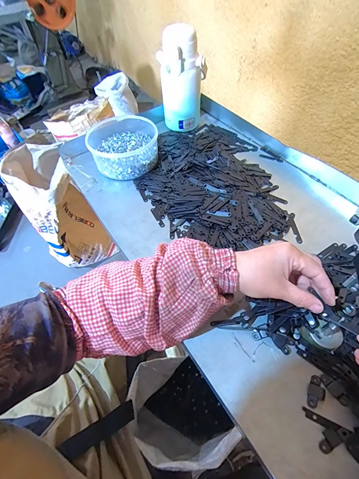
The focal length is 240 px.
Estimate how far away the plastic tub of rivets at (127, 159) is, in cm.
55.5
